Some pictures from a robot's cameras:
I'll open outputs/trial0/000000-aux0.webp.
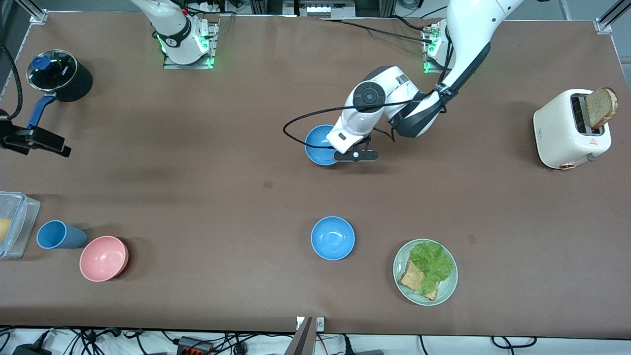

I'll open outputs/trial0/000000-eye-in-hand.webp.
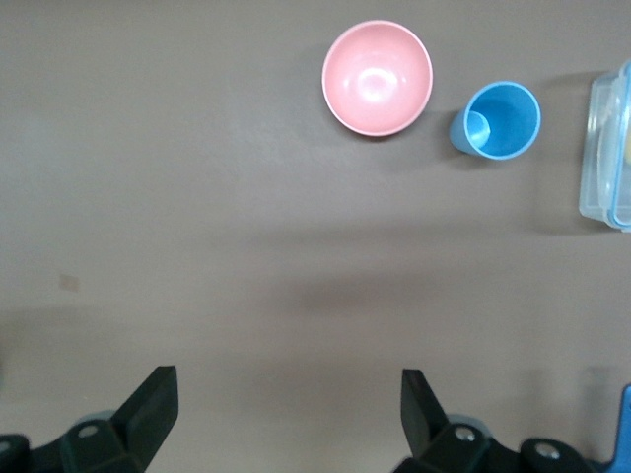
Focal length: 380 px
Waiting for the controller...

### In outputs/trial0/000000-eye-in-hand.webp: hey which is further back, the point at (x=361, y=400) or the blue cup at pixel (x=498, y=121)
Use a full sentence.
Comparing how far the point at (x=361, y=400) and the blue cup at pixel (x=498, y=121) are from the camera, the farther is the point at (x=361, y=400).

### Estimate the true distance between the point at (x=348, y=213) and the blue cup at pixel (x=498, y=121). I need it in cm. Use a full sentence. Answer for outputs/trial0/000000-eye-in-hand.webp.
The point at (x=348, y=213) and the blue cup at pixel (x=498, y=121) are 23.1 centimeters apart.

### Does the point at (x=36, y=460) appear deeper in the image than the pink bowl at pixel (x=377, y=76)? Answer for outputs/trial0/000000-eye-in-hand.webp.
No

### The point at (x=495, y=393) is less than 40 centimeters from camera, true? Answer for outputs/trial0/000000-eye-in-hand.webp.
No

